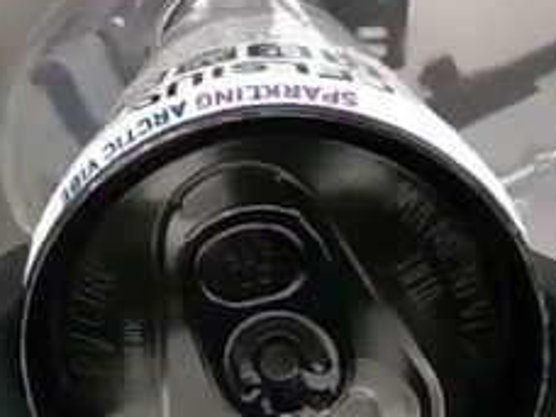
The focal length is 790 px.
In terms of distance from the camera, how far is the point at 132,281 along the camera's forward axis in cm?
8.3

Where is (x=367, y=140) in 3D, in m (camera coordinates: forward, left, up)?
(0.078, -0.008, 0.007)

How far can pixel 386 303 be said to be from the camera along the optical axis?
8.5 centimetres

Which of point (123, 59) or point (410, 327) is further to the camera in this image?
point (123, 59)

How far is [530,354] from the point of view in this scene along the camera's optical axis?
86mm

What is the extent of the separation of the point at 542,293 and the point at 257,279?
3.0 centimetres

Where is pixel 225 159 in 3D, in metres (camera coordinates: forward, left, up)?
(0.079, 0.005, 0.005)

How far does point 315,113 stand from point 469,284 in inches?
0.96

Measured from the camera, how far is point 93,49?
0.23 m

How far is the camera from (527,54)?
9.14 inches

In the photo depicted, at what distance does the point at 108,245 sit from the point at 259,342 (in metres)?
0.02

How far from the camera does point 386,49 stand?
0.23 m

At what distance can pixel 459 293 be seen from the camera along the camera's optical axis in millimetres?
85

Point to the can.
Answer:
(284,335)

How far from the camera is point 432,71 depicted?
0.23m

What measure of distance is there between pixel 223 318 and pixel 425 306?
2.1 cm

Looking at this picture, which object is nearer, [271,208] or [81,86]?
[271,208]
